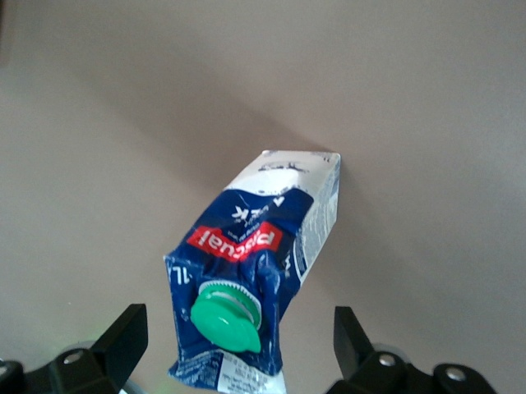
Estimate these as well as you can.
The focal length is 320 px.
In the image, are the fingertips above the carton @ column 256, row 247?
no
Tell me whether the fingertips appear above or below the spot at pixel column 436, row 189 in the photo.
below
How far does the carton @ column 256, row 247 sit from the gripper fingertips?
roughly 4.1 centimetres
